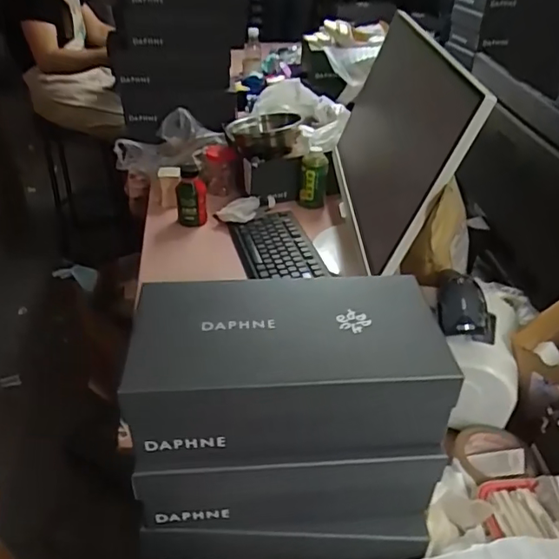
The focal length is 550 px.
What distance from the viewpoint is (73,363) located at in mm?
1908

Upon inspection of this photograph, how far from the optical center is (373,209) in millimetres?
1443

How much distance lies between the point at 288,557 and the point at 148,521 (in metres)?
0.156

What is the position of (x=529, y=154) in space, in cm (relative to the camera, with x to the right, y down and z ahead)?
(46.0, -22.9, 100.7)

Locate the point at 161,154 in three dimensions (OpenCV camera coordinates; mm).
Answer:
(-279, -295, 1290)

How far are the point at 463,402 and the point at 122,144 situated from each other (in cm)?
92.6

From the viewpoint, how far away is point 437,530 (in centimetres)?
62.0

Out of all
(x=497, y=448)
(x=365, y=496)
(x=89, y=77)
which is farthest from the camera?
(x=89, y=77)

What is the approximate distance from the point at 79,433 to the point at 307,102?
108.7cm

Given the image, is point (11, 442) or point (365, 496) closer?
point (365, 496)

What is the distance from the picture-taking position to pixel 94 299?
143.3cm

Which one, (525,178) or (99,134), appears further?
(99,134)

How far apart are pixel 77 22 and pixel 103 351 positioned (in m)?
0.934

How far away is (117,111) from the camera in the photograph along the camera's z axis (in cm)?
157.2

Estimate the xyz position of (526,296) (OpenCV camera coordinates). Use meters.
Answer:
(0.395, 0.027, 0.878)

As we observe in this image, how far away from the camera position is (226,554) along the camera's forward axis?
590mm

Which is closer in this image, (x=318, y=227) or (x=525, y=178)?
(x=525, y=178)

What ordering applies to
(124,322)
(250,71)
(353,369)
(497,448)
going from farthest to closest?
(250,71), (124,322), (497,448), (353,369)

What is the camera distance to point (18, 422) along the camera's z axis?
4.894ft

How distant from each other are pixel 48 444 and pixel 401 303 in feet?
4.004

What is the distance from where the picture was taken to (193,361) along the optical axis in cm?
51.7

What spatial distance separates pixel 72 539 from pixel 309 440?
1074mm

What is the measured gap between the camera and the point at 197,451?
51.6 cm
